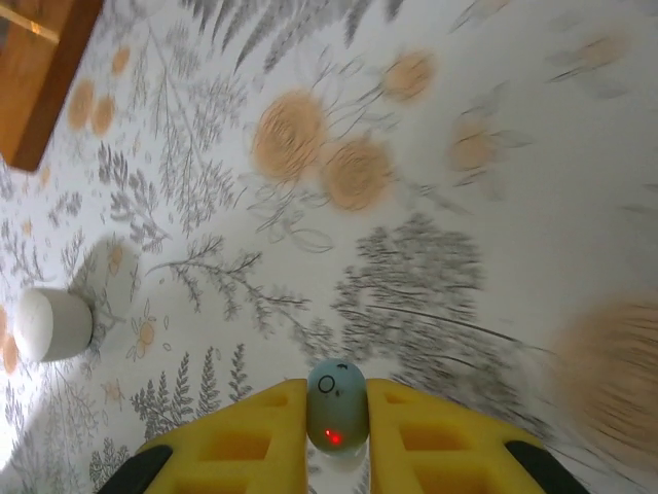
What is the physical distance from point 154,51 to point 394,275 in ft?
0.706

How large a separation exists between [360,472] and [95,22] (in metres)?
0.352

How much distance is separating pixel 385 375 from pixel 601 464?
0.063 metres

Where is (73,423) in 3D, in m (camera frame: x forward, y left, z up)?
(0.248, 0.162, -0.110)

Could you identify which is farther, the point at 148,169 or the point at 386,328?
the point at 148,169

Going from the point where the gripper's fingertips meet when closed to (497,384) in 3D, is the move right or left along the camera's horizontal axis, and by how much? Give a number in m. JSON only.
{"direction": "right", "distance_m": 0.047}

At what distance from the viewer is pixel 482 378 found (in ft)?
0.388

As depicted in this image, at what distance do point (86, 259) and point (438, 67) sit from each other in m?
0.245

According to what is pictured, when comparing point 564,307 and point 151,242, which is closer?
point 564,307

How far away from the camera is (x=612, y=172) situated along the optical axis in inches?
4.18

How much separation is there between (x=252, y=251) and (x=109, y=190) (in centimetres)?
14.0

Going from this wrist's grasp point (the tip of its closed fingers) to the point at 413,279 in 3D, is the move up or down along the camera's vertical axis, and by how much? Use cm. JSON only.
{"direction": "up", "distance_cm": 2.5}

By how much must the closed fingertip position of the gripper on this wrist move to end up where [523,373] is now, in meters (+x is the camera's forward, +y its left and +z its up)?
(0.019, -0.053, 0.000)

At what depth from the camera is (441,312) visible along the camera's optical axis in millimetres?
128

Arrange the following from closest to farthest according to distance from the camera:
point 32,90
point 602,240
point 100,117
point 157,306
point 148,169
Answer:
point 602,240 → point 157,306 → point 148,169 → point 100,117 → point 32,90

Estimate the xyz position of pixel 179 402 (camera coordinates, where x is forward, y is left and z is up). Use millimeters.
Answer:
(194, 74, -76)

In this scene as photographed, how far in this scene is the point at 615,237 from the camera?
0.104 m

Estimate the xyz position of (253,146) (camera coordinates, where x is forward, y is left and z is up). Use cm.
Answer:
(18.6, 3.6, 4.6)

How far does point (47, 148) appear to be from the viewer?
32.3 cm

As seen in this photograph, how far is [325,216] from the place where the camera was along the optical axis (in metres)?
0.158

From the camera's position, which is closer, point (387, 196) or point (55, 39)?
point (387, 196)

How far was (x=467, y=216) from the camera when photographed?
0.127 m

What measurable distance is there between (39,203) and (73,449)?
191 mm

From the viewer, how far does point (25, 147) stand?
31.5cm

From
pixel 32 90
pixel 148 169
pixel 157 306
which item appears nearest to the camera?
pixel 157 306

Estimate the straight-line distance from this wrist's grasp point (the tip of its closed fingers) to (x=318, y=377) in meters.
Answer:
0.007

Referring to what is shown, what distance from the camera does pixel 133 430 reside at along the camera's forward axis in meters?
0.212
